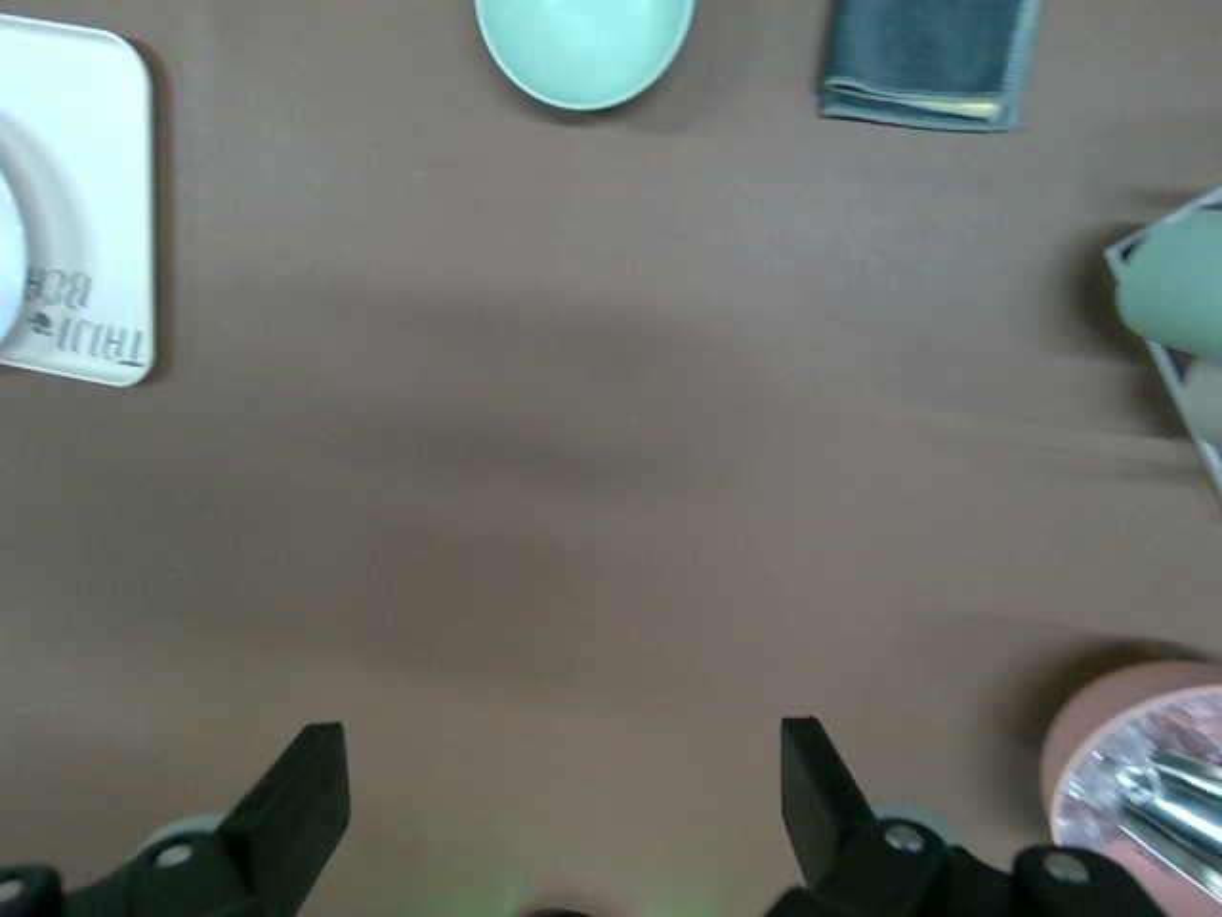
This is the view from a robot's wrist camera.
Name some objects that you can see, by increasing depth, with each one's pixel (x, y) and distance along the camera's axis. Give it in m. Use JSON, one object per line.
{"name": "green cup", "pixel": [1169, 293], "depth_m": 0.415}
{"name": "blue cloth", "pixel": [961, 65], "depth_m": 0.469}
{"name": "white tray", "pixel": [1171, 363], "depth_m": 0.493}
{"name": "mint green bowl", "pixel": [568, 54], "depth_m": 0.499}
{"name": "pink bowl", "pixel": [1083, 734], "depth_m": 0.499}
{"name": "silver metal utensil", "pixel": [1173, 805], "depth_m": 0.517}
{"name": "white tray", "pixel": [77, 104], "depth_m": 0.561}

